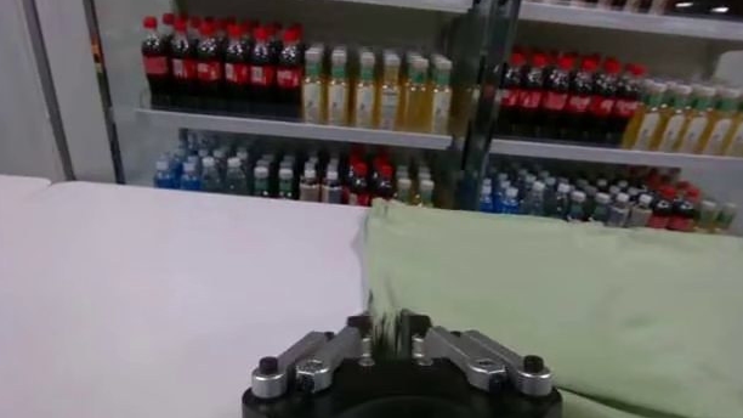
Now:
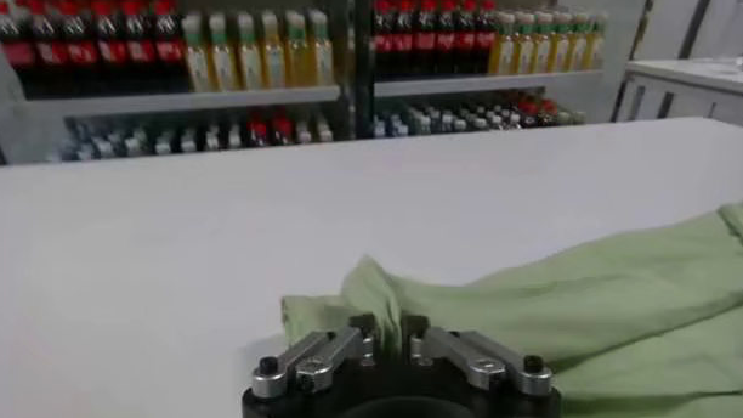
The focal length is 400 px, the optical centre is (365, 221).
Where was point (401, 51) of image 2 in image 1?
[525, 108]
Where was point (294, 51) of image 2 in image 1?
[410, 94]
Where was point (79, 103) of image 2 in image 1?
[195, 117]
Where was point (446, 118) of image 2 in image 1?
[562, 187]
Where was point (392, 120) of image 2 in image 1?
[500, 180]
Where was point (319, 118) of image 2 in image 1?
[421, 165]
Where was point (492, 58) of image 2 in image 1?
[630, 129]
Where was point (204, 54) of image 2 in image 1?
[320, 85]
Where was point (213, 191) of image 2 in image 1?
[318, 257]
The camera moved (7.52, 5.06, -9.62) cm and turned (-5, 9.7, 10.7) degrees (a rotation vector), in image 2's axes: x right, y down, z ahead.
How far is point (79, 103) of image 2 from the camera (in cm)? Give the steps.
Match in image 1: (195, 117)
Lens distortion: small
Without the rotation = (195, 117) rotated by (5, -9.7, -10.7) degrees = (80, 111)
Shift in y = 111 − 103 = 8 px, too small to triangulate
Depth by eye ≈ 106.4 cm
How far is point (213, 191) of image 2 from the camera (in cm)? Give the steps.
Match in image 1: (318, 257)
Lens distortion: small
Without the rotation = (318, 257) rotated by (5, -9.7, -10.7) degrees = (253, 238)
Shift in y = 238 − 191 = 47 px
Pixels from centre = 238 − 221 = 17 px
Depth = (focal length × move down − pixels from centre × move ahead) / shift = (400 × 5.06 − 17 × (-9.62)) / 47 = (2024 − (-163.54)) / 47 = 2187.54 / 47 = 46.5 cm
